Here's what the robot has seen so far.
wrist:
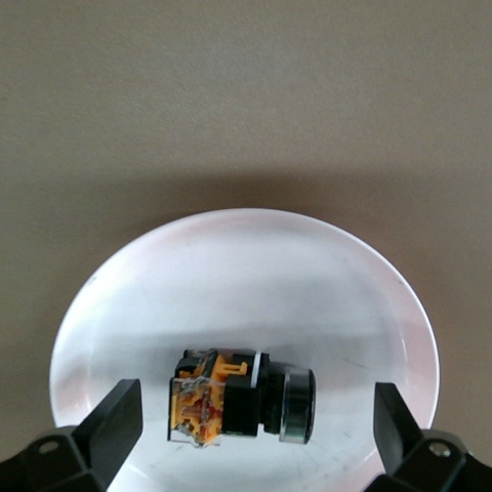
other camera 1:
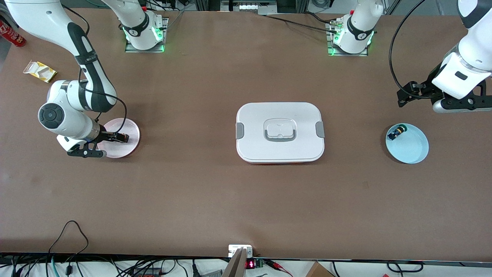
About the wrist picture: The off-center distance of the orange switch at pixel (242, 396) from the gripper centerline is 0.9 centimeters left.
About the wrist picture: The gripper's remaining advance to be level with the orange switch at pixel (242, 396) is 1.3 centimeters.
